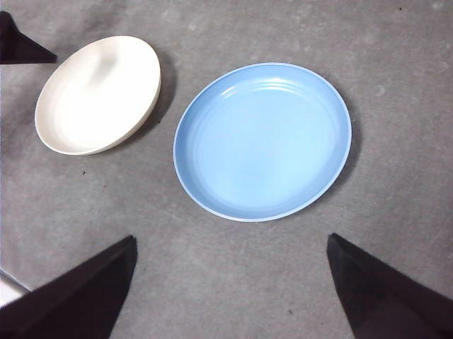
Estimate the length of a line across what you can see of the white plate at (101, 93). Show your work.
Actual span ≈ 19.5 cm
Edges: (43, 141), (154, 52)
Apparent span = √((154 − 43)² + (141 − 52)²) = 142 px
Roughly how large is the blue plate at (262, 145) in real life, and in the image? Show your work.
Actual span ≈ 19.6 cm
Edges: (181, 182), (343, 101)
Apparent span = √((343 − 181)² + (182 − 101)²) = 181 px
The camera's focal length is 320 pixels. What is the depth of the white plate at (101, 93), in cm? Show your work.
Depth = focal length × actual span / apparent span = 320 × 19.5 / 142 = 43.9 cm
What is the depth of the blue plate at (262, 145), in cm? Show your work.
Depth = focal length × actual span / apparent span = 320 × 19.6 / 181 = 34.7 cm
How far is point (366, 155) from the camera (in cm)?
34.0
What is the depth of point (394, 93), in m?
0.360
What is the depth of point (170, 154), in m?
0.409
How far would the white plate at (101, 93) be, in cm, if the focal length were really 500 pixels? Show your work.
Depth = focal length × actual span / apparent span = 500 × 19.5 / 142 = 68.7 cm
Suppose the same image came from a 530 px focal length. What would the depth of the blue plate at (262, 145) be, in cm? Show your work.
Depth = focal length × actual span / apparent span = 530 × 19.6 / 181 = 57.4 cm
